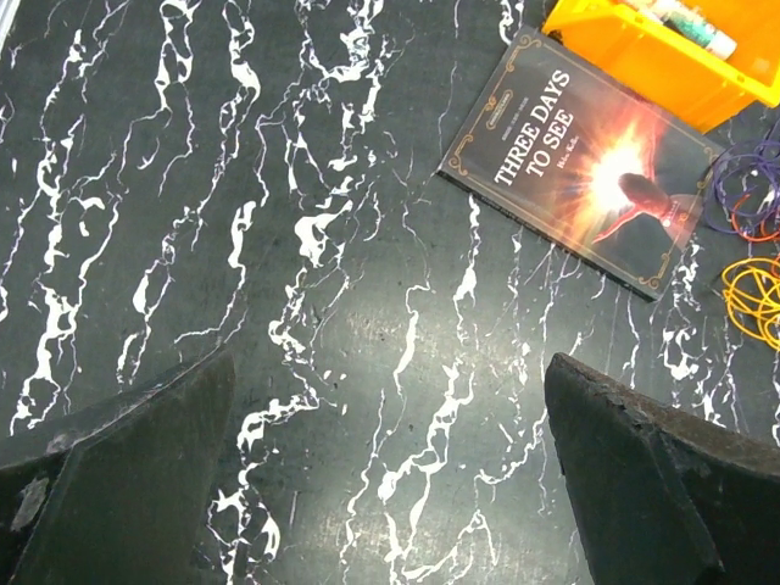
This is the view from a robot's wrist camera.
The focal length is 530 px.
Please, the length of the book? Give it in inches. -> 8.2
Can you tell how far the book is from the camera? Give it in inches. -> 17.0
